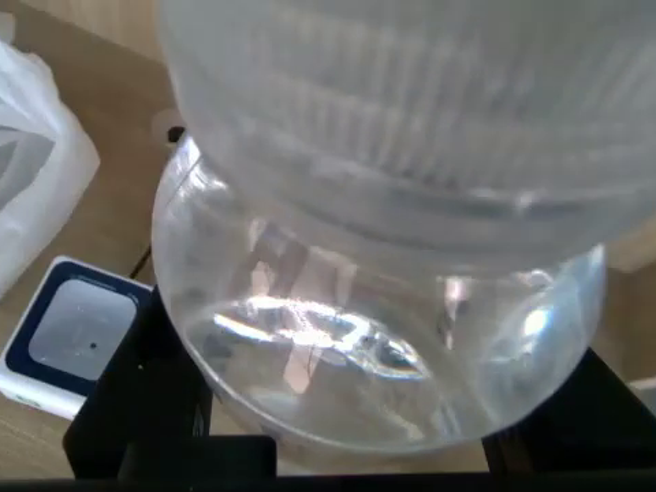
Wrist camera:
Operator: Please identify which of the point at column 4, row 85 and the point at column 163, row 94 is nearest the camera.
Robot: point at column 4, row 85
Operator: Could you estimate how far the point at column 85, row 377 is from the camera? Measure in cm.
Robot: 32
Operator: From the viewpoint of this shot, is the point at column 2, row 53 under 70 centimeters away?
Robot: Yep.
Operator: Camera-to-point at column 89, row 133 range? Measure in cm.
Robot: 44
